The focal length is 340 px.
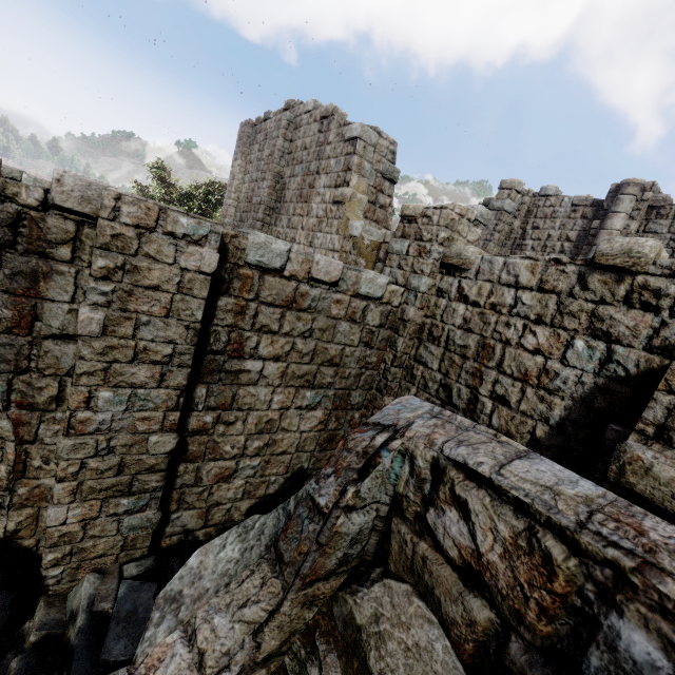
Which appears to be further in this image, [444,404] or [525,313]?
[444,404]

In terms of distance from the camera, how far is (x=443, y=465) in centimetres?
111

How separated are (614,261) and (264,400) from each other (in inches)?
223

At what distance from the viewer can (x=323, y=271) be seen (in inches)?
227

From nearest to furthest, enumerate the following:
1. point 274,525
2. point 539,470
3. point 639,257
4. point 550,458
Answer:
point 539,470 → point 274,525 → point 639,257 → point 550,458

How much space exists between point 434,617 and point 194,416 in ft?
16.4

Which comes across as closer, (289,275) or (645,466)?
(645,466)

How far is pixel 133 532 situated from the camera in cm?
498

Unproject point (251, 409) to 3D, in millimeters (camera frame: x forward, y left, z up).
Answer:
(5902, 1503, -1263)

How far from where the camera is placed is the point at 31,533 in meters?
4.58

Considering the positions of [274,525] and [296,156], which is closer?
[274,525]

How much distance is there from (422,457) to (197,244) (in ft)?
13.3

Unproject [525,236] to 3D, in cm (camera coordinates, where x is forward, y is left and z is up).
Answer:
(1502, -838, 448)

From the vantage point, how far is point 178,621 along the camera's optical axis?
1.34 m

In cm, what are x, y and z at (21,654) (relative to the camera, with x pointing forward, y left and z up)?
(385, 360, -361)

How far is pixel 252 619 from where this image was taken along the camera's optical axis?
120 cm

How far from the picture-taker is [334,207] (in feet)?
34.0

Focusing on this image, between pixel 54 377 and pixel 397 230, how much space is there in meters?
6.60

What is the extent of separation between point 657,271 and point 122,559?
8.40m

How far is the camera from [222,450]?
19.1ft

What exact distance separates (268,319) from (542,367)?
14.3 feet

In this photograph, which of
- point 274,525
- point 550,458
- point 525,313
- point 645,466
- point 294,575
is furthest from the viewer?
point 525,313

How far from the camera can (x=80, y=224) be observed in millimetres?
3861
